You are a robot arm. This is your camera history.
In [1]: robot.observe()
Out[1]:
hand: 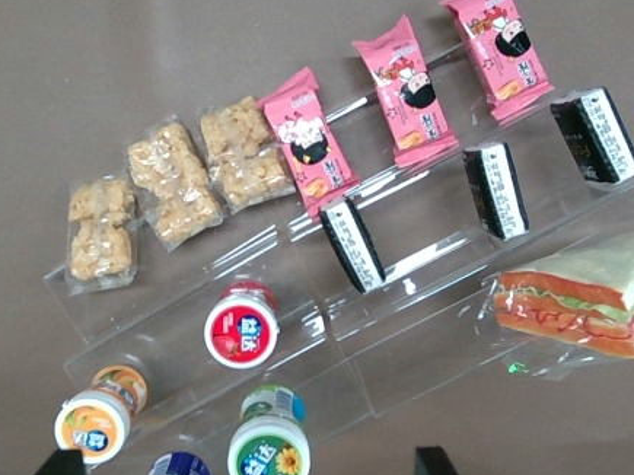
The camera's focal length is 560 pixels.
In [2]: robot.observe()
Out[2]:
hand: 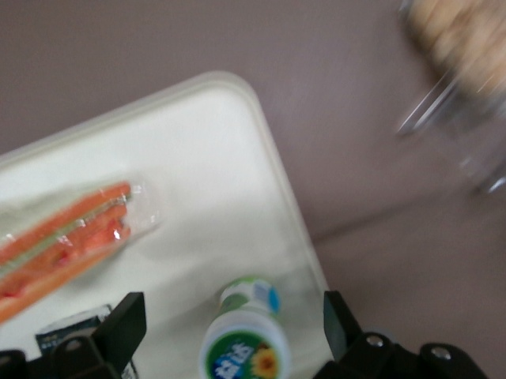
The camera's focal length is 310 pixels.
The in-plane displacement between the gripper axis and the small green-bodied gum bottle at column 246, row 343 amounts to 0.00 m to the right and 0.04 m down.
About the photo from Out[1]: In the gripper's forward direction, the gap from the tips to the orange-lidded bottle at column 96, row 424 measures 0.27 m.
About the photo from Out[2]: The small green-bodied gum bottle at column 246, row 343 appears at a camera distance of 0.18 m.
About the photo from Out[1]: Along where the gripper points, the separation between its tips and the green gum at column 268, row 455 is 0.21 m.
